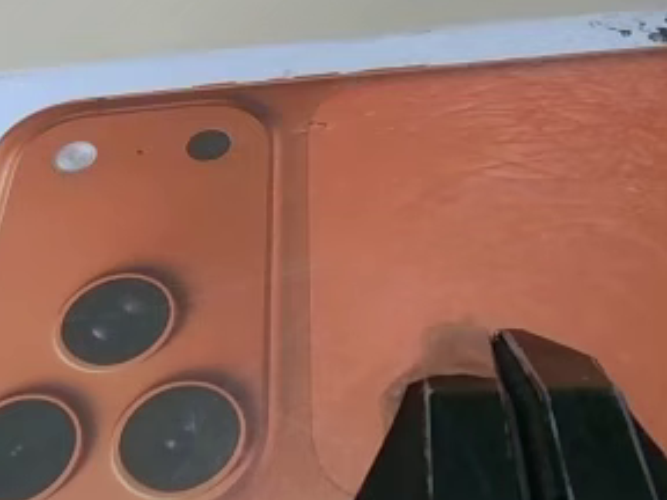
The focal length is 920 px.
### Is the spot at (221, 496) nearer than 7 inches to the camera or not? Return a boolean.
True

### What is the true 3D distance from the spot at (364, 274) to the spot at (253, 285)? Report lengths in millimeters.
15 millimeters

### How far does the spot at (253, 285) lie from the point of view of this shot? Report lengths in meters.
0.121 meters

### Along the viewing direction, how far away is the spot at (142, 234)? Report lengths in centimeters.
13.0 centimeters

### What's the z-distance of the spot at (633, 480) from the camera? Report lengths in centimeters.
6.5 centimeters

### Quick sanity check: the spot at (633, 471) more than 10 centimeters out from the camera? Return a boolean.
False

